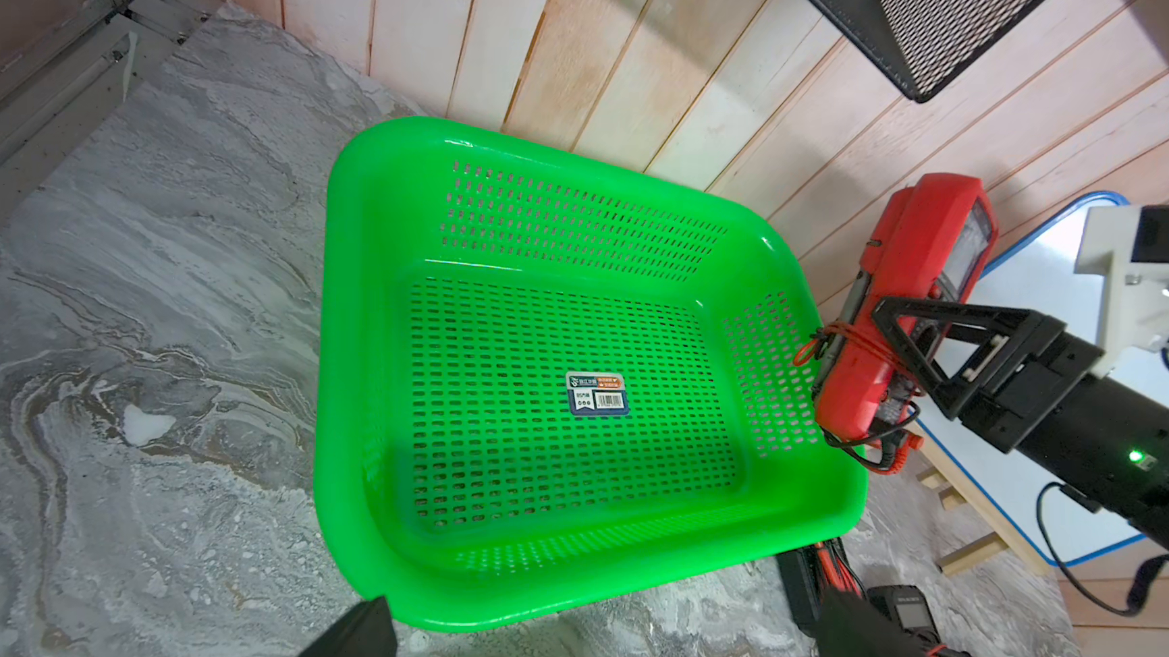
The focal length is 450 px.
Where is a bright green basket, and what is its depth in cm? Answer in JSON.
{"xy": [520, 264], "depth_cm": 37.1}
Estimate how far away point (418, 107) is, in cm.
39.6
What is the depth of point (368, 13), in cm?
35.6
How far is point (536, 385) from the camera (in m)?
0.345
